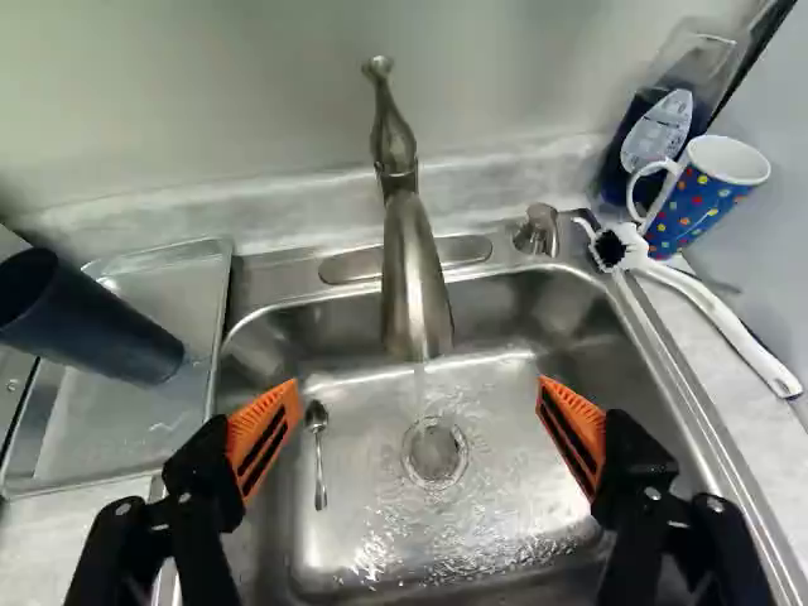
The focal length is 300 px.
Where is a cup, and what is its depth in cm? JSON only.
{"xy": [95, 321], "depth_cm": 27.7}
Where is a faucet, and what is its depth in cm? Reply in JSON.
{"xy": [412, 279], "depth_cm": 19.4}
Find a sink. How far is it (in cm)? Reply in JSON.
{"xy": [354, 499], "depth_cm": 49.1}
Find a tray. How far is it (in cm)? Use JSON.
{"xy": [102, 428], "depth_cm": 34.3}
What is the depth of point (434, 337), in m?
0.193
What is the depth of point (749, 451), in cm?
32.0
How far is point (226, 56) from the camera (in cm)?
30.5
